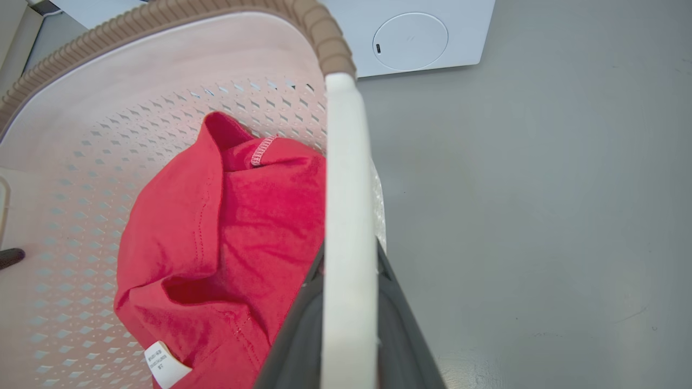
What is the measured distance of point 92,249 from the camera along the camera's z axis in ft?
0.68

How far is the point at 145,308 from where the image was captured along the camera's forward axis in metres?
0.14

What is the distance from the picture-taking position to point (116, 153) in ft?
0.66

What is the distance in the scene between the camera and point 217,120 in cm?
17.3

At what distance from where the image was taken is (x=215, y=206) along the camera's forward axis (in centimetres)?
15.6

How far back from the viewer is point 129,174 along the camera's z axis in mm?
215

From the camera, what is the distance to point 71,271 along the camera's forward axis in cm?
19.6

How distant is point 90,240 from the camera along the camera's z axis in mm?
207

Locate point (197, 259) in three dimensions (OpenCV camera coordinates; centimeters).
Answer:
(-8.7, 3.8, 15.3)

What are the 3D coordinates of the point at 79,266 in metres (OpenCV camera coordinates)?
(-0.214, 0.058, 0.200)

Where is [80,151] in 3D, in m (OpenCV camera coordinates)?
(-0.196, -0.032, 0.184)

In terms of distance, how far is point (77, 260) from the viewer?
19.9 cm
